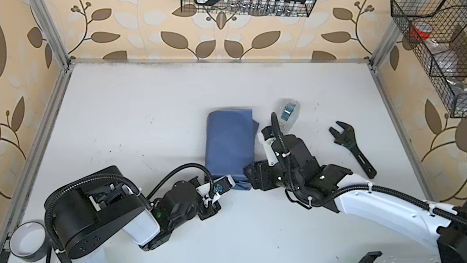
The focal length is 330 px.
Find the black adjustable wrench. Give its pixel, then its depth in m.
(346, 138), 1.007 m
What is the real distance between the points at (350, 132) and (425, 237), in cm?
58.0
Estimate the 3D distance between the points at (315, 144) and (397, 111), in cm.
37.4
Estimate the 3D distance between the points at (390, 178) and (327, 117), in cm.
24.8
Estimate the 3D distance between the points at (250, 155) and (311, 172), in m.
0.25
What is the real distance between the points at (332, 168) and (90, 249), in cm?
46.8
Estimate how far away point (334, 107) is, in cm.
109.5
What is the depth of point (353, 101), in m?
1.11
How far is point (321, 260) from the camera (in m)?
0.81
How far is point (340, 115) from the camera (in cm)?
108.3
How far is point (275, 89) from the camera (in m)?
1.14
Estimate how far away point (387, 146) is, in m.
0.99
